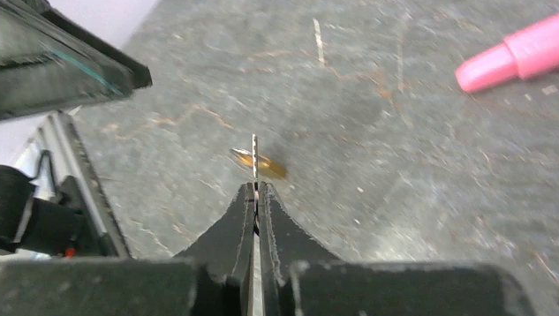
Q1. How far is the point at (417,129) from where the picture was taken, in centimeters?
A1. 30.7 cm

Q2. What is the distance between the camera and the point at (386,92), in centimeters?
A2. 33.5 cm

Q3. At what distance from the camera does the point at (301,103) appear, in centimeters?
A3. 38.1 cm

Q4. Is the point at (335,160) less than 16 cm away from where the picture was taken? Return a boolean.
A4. False

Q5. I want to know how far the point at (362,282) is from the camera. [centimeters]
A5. 3.3 cm

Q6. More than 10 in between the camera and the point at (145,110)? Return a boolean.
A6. True

